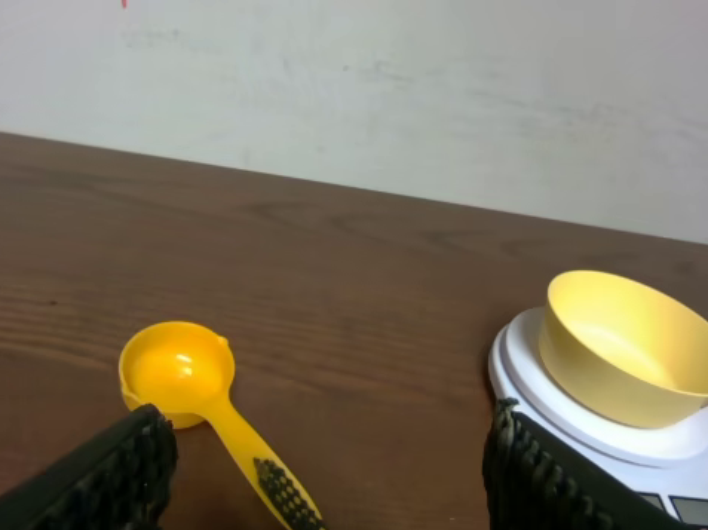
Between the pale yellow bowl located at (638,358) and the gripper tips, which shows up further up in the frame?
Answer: the pale yellow bowl located at (638,358)
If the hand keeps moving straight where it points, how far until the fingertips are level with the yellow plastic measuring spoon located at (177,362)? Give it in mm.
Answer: 168
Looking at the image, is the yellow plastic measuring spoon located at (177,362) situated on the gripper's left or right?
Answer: left
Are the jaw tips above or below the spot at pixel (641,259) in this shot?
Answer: below
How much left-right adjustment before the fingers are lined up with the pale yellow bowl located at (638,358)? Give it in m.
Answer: right: 0.221
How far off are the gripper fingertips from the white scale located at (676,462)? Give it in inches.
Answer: 11.6
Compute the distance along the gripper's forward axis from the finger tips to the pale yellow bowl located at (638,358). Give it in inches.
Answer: 8.4
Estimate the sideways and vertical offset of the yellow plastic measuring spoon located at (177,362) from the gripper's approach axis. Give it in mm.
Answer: left: 96 and down: 110
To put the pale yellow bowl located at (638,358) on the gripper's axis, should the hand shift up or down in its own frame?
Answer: down
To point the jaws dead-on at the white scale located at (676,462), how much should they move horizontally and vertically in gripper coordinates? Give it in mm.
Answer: right: 206 and down: 160
